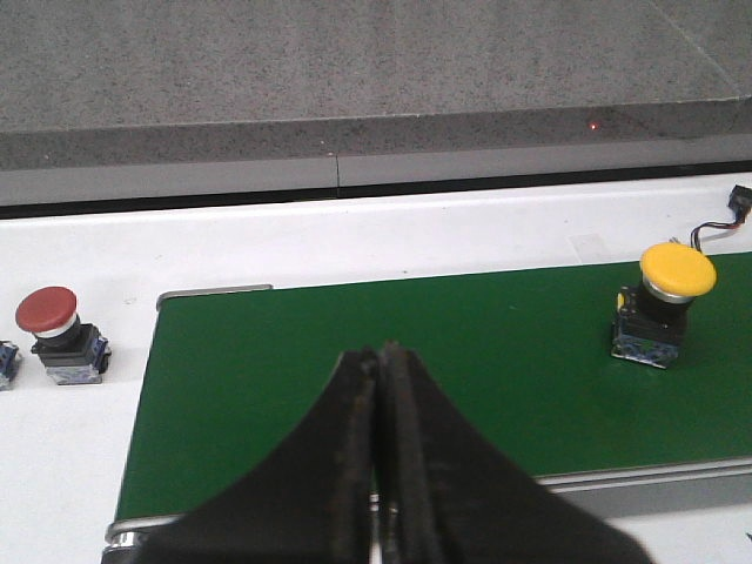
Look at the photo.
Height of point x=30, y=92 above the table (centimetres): 10
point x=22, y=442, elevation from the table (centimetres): 0
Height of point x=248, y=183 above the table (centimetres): 2
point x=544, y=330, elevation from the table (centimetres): 7
